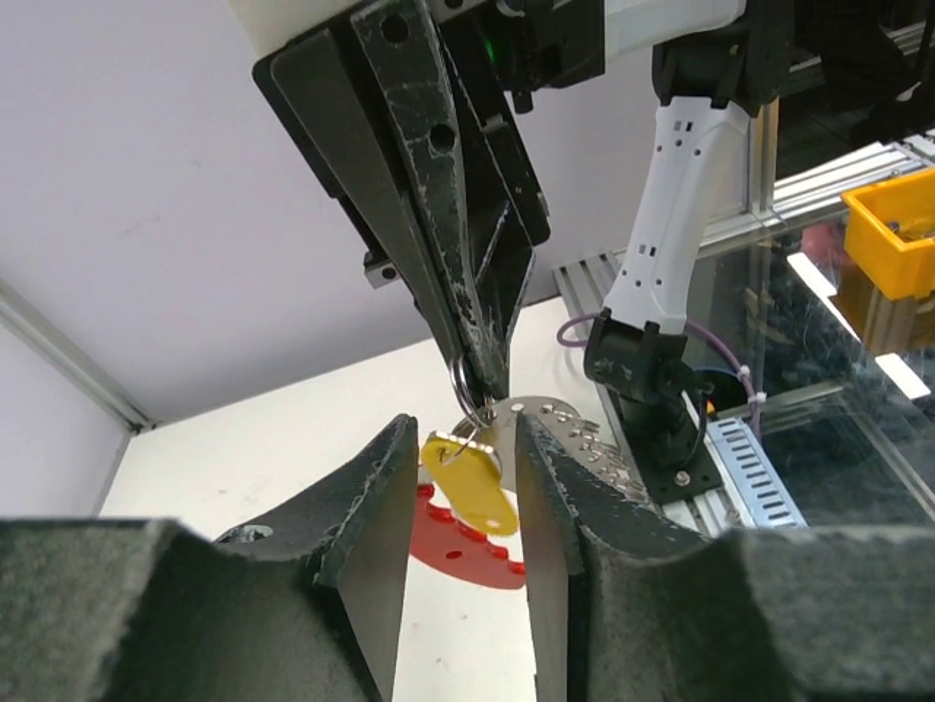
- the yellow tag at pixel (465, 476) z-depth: 173 millimeters
